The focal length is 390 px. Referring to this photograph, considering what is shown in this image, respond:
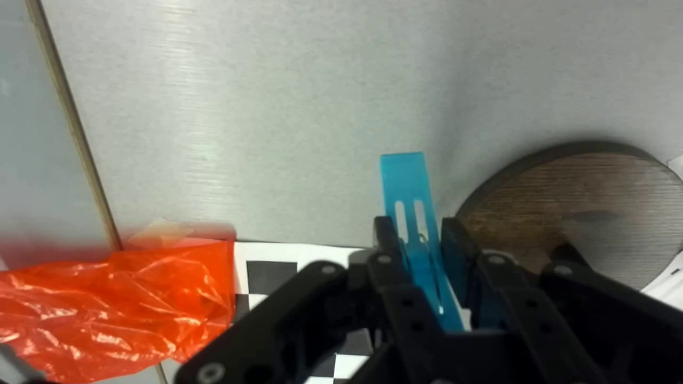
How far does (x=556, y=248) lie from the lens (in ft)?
0.934

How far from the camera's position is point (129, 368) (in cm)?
35.7

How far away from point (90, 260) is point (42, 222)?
0.143 ft

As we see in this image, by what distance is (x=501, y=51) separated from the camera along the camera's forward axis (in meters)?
0.220

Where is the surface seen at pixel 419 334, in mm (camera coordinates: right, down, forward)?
(17, 31, 87)

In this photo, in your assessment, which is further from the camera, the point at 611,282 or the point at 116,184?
the point at 116,184

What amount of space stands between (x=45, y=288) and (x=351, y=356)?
0.263m

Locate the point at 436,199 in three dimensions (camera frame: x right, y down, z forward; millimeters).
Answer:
(67, 5, 278)

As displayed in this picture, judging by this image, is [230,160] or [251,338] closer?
[251,338]

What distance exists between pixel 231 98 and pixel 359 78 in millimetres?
79

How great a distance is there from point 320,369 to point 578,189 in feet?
0.957

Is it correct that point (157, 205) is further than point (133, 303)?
No

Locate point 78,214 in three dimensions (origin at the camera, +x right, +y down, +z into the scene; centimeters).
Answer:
(-19.3, 1.6, 28.7)

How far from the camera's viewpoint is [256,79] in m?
0.232

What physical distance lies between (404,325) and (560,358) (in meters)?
0.031

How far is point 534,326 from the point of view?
8.9 cm

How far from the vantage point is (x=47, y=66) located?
0.228 m

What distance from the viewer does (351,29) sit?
8.47 inches

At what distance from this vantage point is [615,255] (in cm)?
29.0

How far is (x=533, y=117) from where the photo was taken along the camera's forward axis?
0.242 m

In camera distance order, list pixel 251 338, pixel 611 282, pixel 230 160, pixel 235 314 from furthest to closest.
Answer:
pixel 235 314 → pixel 230 160 → pixel 611 282 → pixel 251 338

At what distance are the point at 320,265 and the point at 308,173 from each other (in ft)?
0.497

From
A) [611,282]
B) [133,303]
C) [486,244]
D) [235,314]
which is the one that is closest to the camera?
[611,282]
